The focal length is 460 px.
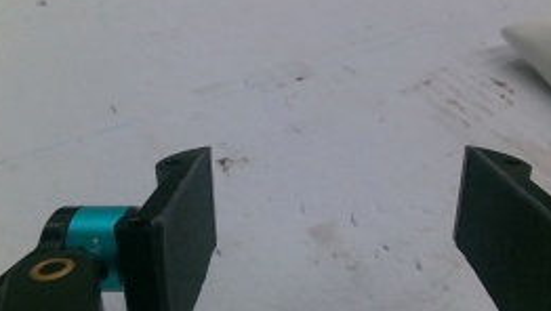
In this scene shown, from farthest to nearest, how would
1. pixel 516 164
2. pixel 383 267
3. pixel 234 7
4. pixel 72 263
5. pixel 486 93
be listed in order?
1. pixel 234 7
2. pixel 486 93
3. pixel 383 267
4. pixel 516 164
5. pixel 72 263

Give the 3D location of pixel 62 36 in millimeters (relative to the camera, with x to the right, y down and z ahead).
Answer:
(-111, -61, 245)

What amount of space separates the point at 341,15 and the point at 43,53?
18.0cm

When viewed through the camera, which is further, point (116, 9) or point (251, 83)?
point (116, 9)

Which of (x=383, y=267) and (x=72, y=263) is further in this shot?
(x=383, y=267)

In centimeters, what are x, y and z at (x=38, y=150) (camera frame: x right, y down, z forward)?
(-9.4, -0.2, 18.7)

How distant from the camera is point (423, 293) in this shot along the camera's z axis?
16.2 cm

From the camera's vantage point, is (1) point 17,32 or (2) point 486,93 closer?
(1) point 17,32

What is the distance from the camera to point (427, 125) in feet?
0.77

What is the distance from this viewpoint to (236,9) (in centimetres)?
29.1

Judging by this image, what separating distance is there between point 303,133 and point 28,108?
0.399 feet

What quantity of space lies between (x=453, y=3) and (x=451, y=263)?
248mm

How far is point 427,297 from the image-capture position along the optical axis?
0.527ft

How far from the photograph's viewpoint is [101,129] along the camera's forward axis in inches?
7.86

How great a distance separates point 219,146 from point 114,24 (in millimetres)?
110

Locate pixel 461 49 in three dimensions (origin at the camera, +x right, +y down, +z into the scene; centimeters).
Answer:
(12.2, -7.0, 29.7)

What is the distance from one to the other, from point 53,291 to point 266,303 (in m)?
0.10

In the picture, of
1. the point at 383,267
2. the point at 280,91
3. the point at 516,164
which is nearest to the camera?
the point at 516,164

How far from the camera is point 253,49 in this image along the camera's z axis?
0.26 meters

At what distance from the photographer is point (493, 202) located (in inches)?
3.68

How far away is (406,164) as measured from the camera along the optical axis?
0.689 feet

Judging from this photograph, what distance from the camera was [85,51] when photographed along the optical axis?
238 millimetres

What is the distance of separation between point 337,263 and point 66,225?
0.11m
